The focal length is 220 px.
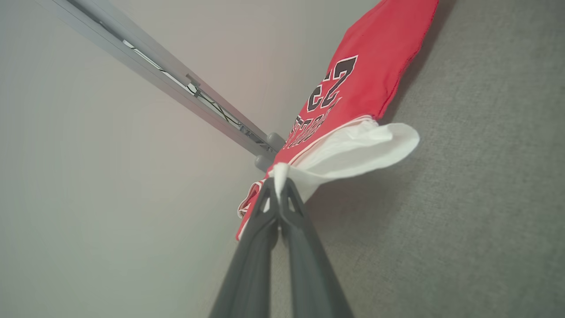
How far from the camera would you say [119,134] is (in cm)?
40.3

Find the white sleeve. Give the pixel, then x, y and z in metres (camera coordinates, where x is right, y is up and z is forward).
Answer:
(352, 152), at (0.043, 0.009, 0.131)

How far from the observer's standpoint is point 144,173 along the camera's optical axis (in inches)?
17.31

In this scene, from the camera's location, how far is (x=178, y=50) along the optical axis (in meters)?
0.437

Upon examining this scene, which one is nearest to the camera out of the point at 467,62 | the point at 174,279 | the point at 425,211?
the point at 425,211

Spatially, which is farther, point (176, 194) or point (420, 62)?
point (176, 194)

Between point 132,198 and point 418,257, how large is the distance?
19.41 inches

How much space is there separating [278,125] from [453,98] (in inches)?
17.98

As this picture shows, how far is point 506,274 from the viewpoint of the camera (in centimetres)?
12.0

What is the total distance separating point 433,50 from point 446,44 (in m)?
0.014

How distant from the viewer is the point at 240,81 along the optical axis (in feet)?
1.726

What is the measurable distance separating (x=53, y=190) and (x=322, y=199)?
46.0 cm

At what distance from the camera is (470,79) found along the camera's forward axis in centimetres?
19.7

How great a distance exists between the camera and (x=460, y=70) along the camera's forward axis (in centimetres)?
20.9

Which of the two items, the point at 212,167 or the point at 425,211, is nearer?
the point at 425,211

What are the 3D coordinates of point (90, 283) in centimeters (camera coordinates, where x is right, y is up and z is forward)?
(-38.9, -23.4, 42.0)

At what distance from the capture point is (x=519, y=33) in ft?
0.617

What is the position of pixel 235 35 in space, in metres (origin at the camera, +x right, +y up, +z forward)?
(-0.107, 0.308, 0.496)
